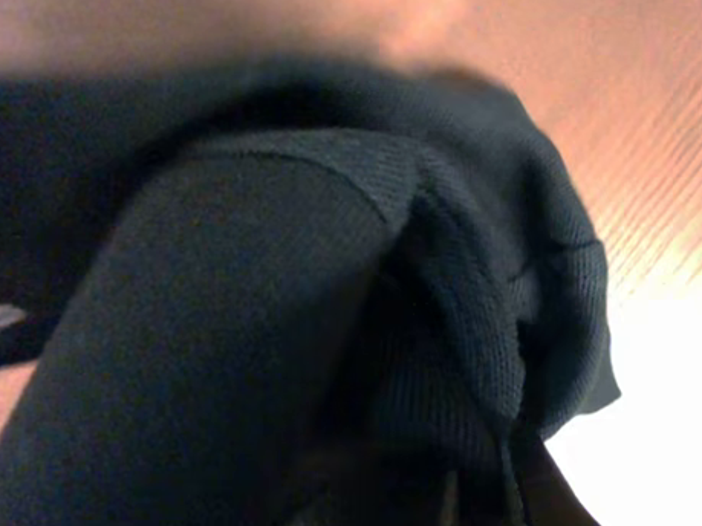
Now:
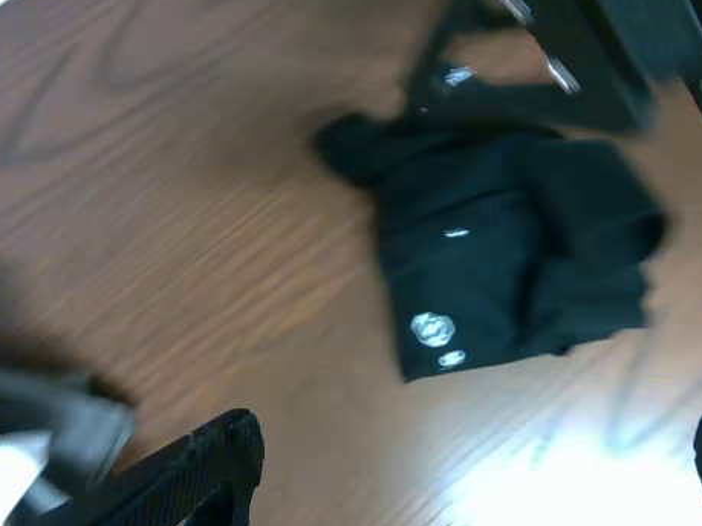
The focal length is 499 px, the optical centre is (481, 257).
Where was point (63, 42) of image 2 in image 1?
out of view
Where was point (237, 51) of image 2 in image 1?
out of view
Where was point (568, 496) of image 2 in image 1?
out of view
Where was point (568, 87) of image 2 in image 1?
moved
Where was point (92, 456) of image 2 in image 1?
out of view
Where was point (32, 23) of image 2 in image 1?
out of view
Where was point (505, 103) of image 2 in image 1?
moved
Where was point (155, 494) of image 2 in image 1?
on the gripper
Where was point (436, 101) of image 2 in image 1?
moved
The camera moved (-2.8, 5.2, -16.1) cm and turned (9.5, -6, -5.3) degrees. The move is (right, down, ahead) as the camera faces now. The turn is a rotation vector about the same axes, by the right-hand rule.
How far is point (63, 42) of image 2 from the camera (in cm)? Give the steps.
Match in image 1: out of view, so can't triangulate
Depth ≈ 38.4 cm
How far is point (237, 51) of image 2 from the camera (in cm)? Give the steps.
Match in image 1: out of view, so can't triangulate
Depth ≈ 39.0 cm
